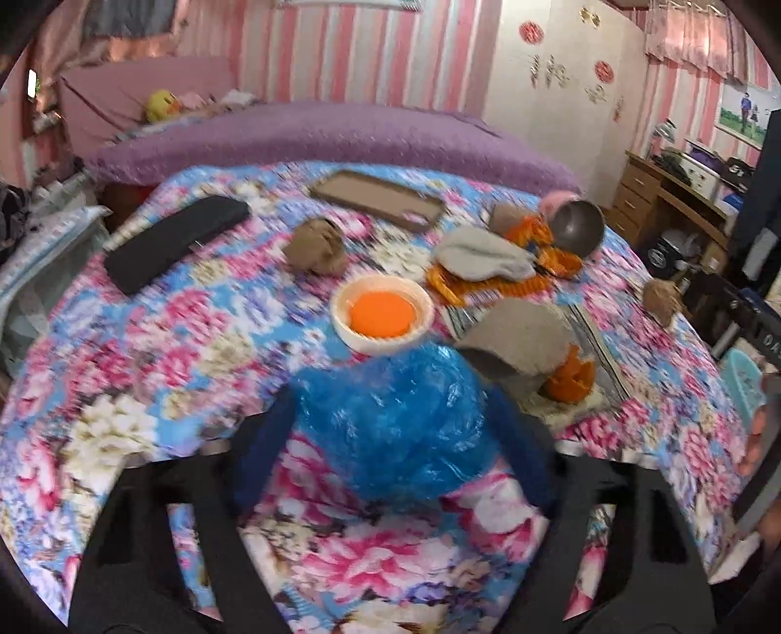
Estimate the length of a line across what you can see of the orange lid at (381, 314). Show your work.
Physical span: about 4.0 cm
Endpoints: (349, 314), (415, 314)
Span in the image = 415 - 349 = 66 px
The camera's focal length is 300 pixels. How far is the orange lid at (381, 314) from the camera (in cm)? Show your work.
Depth = focal length * physical span / span in the image = 300 * 4.0 / 66 = 18.2 cm
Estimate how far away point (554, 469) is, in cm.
6.5
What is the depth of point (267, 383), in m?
0.14
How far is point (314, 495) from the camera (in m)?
0.11
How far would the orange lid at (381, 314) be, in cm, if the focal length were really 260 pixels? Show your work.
Depth = focal length * physical span / span in the image = 260 * 4.0 / 66 = 15.8 cm
